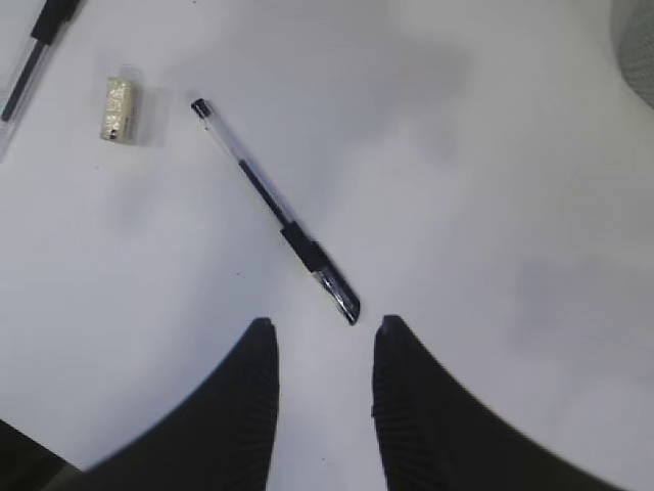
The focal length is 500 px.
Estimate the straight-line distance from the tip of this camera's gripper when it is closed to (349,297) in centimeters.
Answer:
16.7

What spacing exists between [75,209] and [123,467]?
9.70 inches

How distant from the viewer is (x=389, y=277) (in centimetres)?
29.6

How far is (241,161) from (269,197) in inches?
1.00

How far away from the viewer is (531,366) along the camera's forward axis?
0.31m

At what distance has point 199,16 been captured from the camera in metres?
0.28

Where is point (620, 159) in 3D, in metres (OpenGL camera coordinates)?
(0.174, 0.040, -0.302)

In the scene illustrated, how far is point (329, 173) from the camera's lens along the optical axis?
0.29 meters

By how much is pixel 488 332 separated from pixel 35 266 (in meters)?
0.26

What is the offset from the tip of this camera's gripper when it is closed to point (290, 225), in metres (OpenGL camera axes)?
(-0.020, 0.026, -0.160)

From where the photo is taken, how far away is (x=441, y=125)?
11.48 inches

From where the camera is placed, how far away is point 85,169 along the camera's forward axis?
10.91 inches

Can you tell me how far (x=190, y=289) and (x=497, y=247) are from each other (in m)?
0.18

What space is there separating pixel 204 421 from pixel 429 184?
0.780ft

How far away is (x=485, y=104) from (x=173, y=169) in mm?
183

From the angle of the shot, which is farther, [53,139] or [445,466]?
[53,139]

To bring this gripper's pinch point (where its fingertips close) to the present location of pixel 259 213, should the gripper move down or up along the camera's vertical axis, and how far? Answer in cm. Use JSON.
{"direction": "up", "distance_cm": 3.3}

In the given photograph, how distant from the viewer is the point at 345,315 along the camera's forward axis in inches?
11.35

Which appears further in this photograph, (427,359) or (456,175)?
(456,175)

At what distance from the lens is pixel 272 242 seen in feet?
0.95

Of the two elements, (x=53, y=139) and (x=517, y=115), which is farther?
(x=517, y=115)

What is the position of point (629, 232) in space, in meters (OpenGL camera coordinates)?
(0.182, -0.004, -0.307)

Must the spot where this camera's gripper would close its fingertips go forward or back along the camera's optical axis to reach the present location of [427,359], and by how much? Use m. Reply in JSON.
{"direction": "back", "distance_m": 0.026}

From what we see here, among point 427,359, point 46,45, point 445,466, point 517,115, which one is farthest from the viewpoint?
point 517,115

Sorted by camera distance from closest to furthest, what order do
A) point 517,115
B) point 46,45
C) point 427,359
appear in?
point 427,359
point 46,45
point 517,115

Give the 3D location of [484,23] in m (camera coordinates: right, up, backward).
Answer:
(0.089, 0.116, -0.289)

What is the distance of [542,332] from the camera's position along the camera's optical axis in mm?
307
